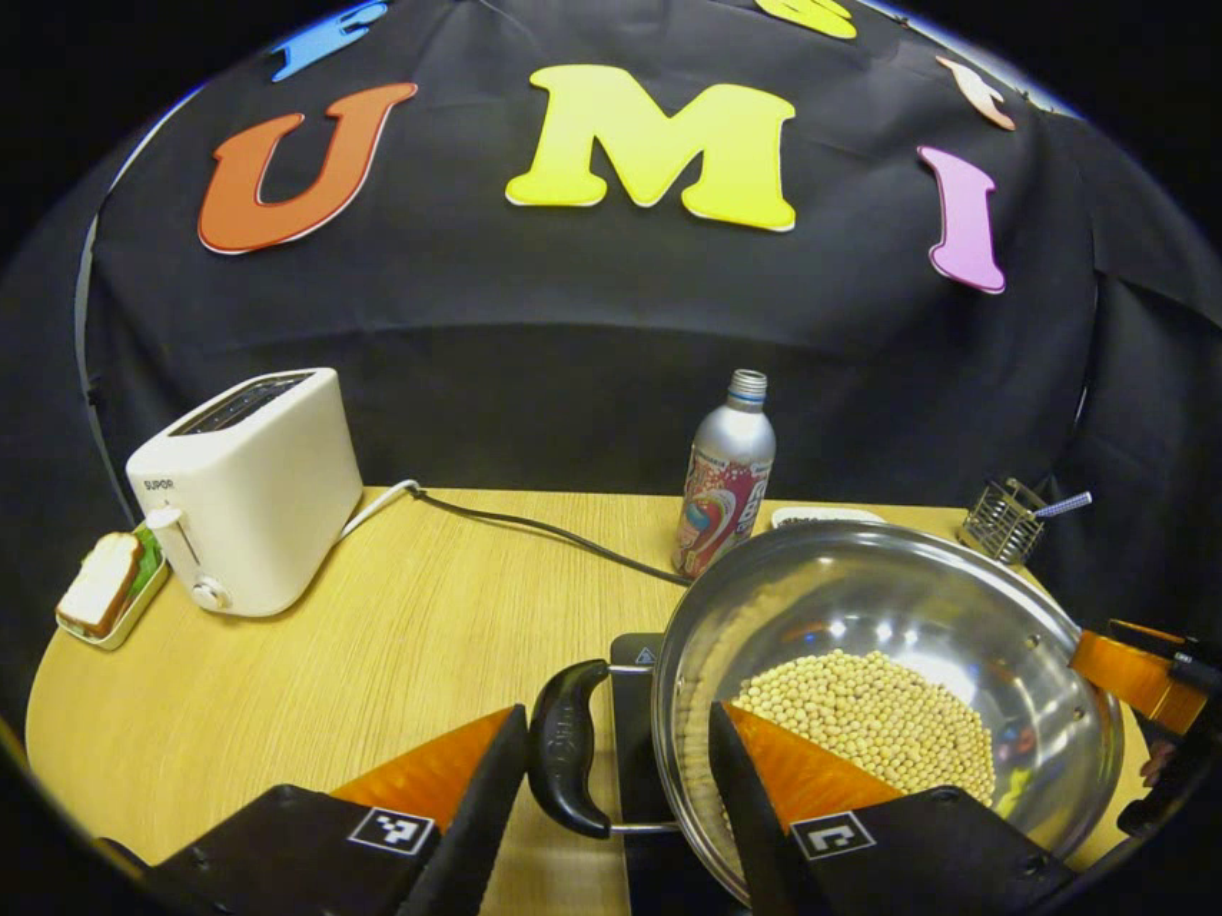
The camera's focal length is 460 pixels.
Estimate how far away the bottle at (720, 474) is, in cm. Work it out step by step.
Physical size ~ 5.8 cm
Edge pixels: (688, 468), (767, 483)
Apparent size = sqrt((767 - 688)**2 + (483 - 468)**2) = 80 px
Depth = focal length * physical size / apparent size = 460 * 5.8 / 80 = 33.4 cm
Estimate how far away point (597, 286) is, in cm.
46.0
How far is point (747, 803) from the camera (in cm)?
9.6
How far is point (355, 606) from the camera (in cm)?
30.8
